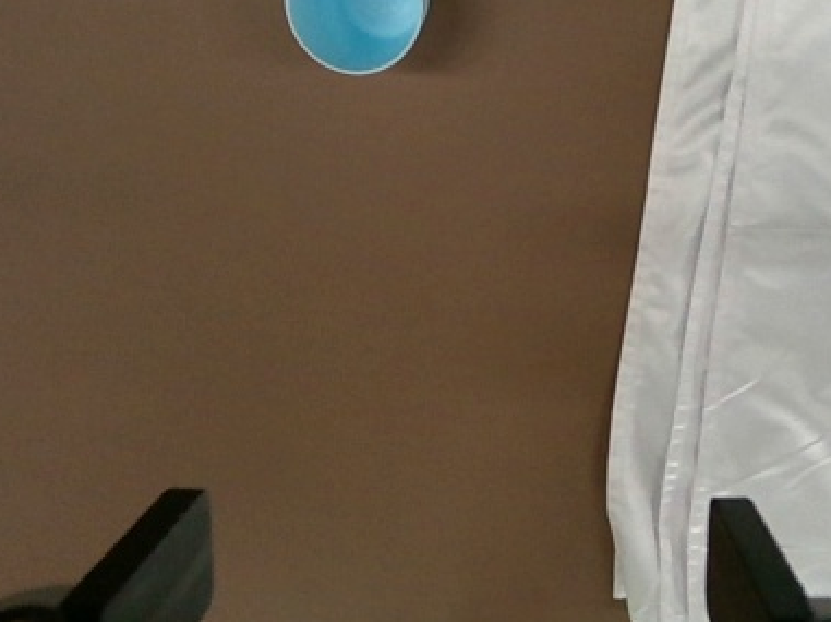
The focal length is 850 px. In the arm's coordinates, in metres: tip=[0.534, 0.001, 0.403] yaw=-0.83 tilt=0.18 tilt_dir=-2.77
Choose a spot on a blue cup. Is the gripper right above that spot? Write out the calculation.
Blue cup: pixel (358, 5)
Going straight down, the gripper lands at: (540, 152)
Error right in the image ≈ -0.114 m
Error up in the image ≈ 0.096 m
Image right, in the arm's axes = (cos(yaw), sin(yaw)) = (cos(-0.83), sin(-0.83)) = (0.675, -0.738)
Image up, in the arm's axes = (-sin(yaw), cos(yaw)) = (0.738, 0.675)
Move = error right * image right + error up * image up = -0.114 * (0.675, -0.738) + 0.096 * (0.738, 0.675) = (-0.006, 0.149) m
Goal = tip + move = (0.534, 0.001) + (-0.006, 0.149) = (0.528, 0.150) m
Distance to move = sqrt((-0.006)^2 + 0.149^2) = 0.149 m
Lined up (within 0.02 m)? 0.149 >= 0.02, so no
